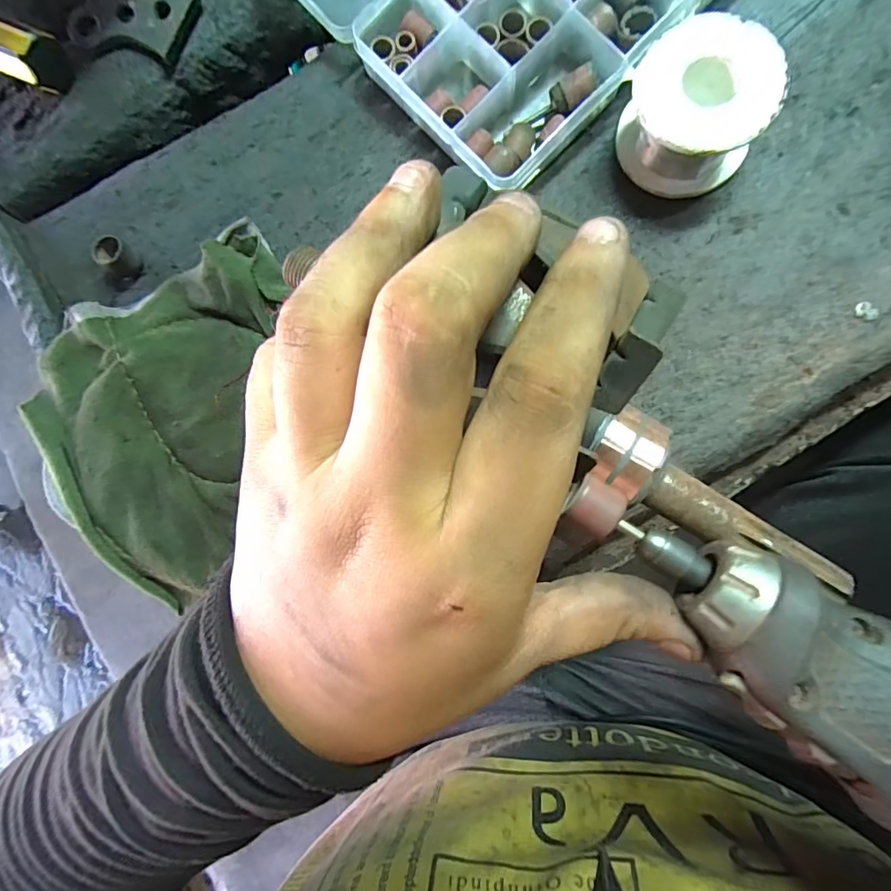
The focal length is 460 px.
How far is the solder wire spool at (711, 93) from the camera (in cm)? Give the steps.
Edge pixels: (757, 22), (639, 188)
Physical size ≈ 8.1 cm
Apparent size = √((757 − 639)² + (188 − 22)²) = 204 px
Depth = focal length × physical size ÷ apparent size = 460 × 8.1 ÷ 204 = 18.3 cm
